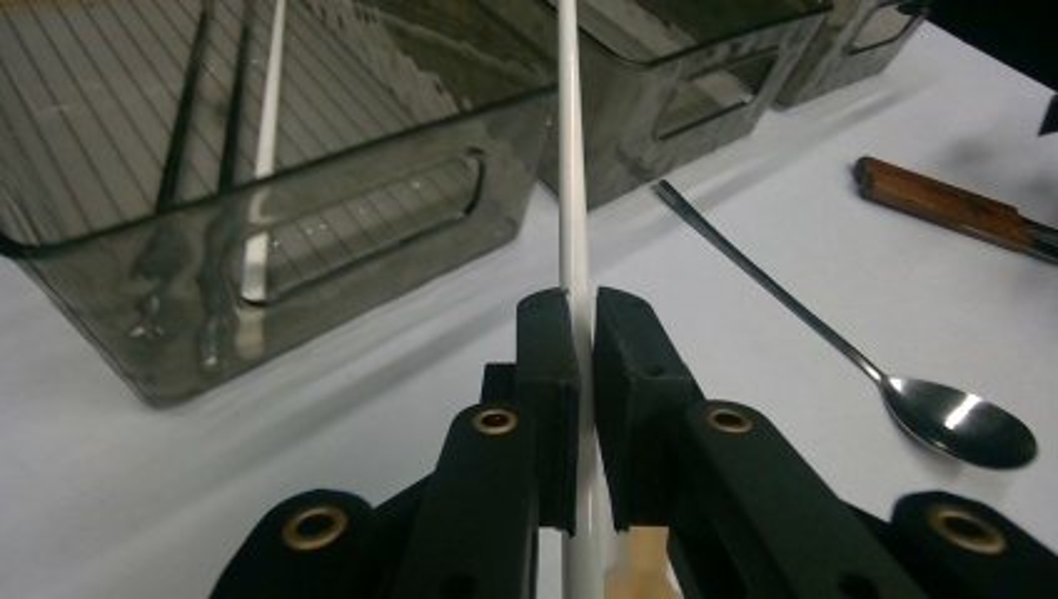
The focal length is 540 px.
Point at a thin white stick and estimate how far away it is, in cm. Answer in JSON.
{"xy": [582, 545], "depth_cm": 8.5}
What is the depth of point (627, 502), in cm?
7.4
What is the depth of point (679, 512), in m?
0.070
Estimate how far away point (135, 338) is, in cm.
13.5
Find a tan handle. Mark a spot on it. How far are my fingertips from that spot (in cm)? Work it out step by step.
Where the fingertips would meet: pixel (575, 334), depth ≈ 11.4 cm
Tan handle: pixel (897, 188), depth ≈ 29.9 cm
Ahead = object depth - fingertip depth = 29.9 - 11.4 = 18.5 cm
Right of the fingertips ≈ 19.5 cm
Down from the fingertips ≈ -6.9 cm
Straight-line distance = √(ahead² + right² + down²) = √(18.5² + 19.5² + (-6.9)²) = 27.8 cm
